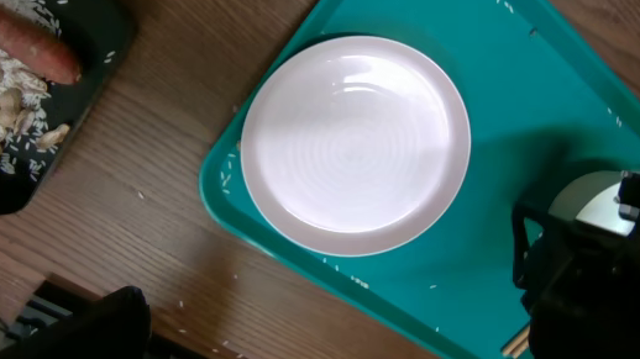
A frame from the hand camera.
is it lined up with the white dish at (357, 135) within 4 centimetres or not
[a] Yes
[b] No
[b] No
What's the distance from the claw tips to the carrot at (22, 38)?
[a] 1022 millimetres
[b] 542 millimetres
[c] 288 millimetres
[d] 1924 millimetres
[c] 288 millimetres
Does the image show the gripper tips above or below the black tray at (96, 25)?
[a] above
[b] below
[b] below
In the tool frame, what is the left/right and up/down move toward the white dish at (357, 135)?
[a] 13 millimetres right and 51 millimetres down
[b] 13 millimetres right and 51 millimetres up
[a] 13 millimetres right and 51 millimetres down
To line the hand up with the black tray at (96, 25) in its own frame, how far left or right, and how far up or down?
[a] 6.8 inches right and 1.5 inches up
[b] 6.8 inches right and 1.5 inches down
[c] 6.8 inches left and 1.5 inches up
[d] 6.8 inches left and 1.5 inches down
[c] 6.8 inches left and 1.5 inches up
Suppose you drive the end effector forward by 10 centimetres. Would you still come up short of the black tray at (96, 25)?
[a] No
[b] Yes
[b] Yes
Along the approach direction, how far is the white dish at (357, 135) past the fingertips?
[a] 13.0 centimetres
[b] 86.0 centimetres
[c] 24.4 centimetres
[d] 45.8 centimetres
[c] 24.4 centimetres
